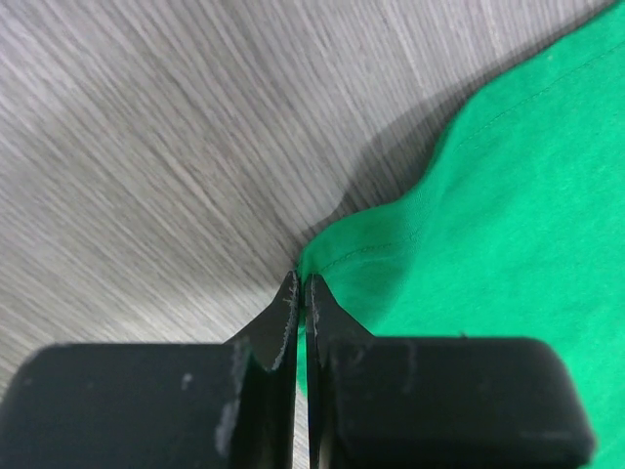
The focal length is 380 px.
Find the distance between the surface at 48,226 and the surface at 87,233. Give it in metres. Roughly is fine. Reply in plain English.
=> Approximately 0.01m.
What's the range from the camera to the surface at 162,146? Give it in metres. Roughly is fine. Reply in plain English.
=> I'd estimate 0.12m.
Tell me the distance between the camera and the surface at 508,304. Give it in metres. Roughly is fine. Reply in plain English.
=> 0.19m, roughly.
which of the surface at 48,226 and the surface at 586,120 does the camera see from farther away
Reply in plain English.
=> Probably the surface at 586,120.
More than 0.09m between the camera and the surface at 513,280? True or false?
=> True.
How much distance separates the camera from the surface at 87,233? Give it in metres. Roughly is fine. Reply in plain English.
=> That's 0.12m.
Not the pixel distance, the real one: how far is the surface at 171,131 from the surface at 508,304? Give it in metres. Roughly is fine. Reply in plain English.
=> ~0.17m
